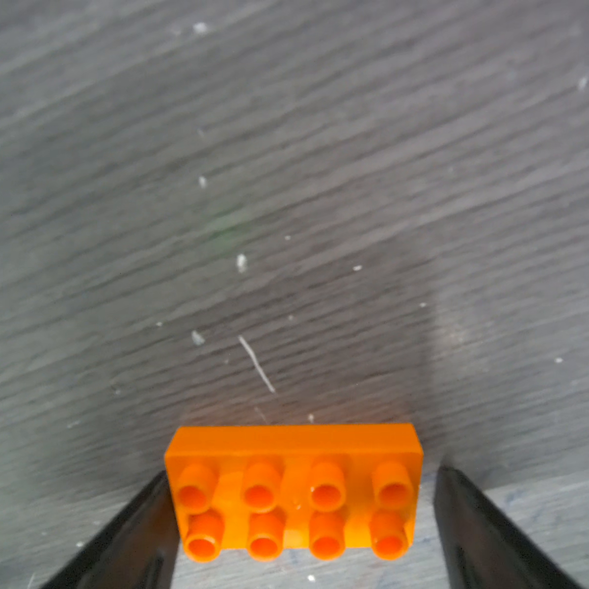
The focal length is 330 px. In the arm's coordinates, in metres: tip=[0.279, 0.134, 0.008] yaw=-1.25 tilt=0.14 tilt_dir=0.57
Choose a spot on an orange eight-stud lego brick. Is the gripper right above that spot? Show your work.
Orange eight-stud lego brick: pixel (294, 489)
Going straight down, the gripper lands at: (322, 484)
Gap right in the picture ~ -0.006 m
Gap up in the picture ~ 0.010 m
Picture right, in the arm's axes = (cos(yaw), sin(yaw)) = (cos(-1.25), sin(-1.25)) = (0.315, -0.949)
Picture up, in the arm's axes = (-sin(yaw), cos(yaw)) = (0.949, 0.315)
Move = gap right * picture right + gap up * picture up = -0.006 * (0.315, -0.949) + 0.010 * (0.949, 0.315) = (0.008, 0.009) m
Goal = tip + move = (0.279, 0.134) + (0.008, 0.009) = (0.287, 0.143) m
Distance to move = sqrt(0.008**2 + 0.009**2) = 0.012 m
Lined up (within 0.02 m)? 0.012 < 0.02, so yes
